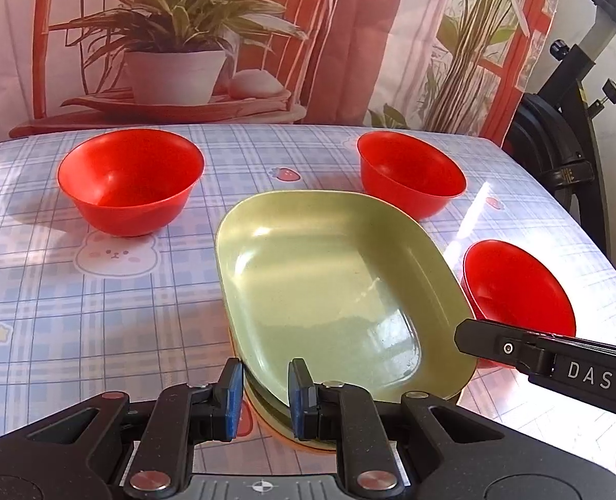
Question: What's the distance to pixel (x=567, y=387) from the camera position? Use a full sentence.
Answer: Pixel (x=567, y=387) is at a depth of 4.6 in.

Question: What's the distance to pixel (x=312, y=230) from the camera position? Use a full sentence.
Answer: Pixel (x=312, y=230) is at a depth of 9.6 in.

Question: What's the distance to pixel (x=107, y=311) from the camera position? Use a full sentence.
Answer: Pixel (x=107, y=311) is at a depth of 9.2 in.

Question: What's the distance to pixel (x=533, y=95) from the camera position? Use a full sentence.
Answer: Pixel (x=533, y=95) is at a depth of 31.5 in.

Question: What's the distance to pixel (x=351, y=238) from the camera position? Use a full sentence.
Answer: Pixel (x=351, y=238) is at a depth of 9.9 in.

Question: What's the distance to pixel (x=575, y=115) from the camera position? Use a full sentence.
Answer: Pixel (x=575, y=115) is at a depth of 27.6 in.

